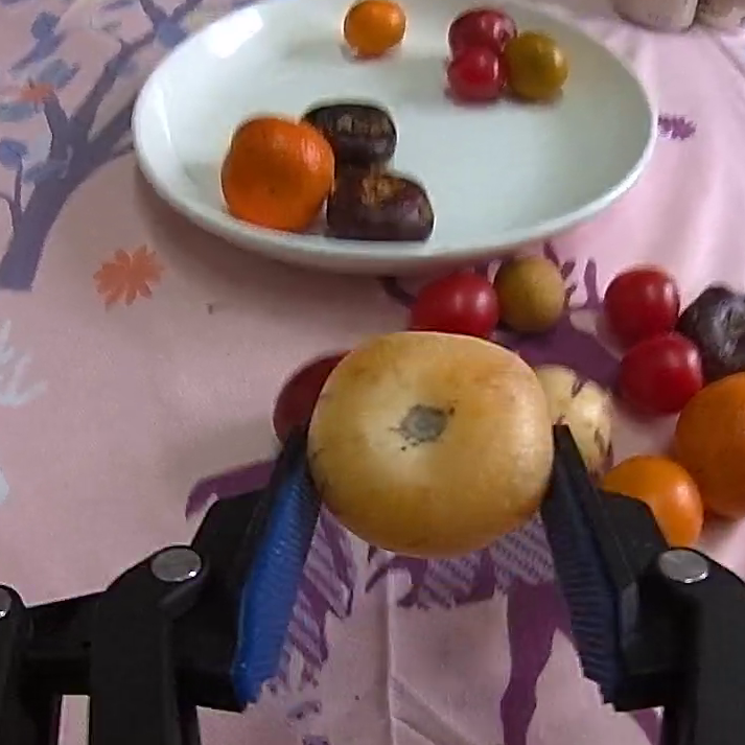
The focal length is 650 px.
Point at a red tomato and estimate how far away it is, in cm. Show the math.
Pixel: (659, 373)
Edge pixels: (660, 333), (660, 414)
Apparent size = 414 − 333 = 81 px
True size ≈ 2.8 cm
Distance = focal length × true size ÷ apparent size = 650 × 2.8 ÷ 81 = 22.5 cm
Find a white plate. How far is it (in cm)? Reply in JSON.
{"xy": [509, 175], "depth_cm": 30.1}
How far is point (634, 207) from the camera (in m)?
0.297
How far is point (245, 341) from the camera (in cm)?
23.4
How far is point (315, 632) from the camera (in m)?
0.167
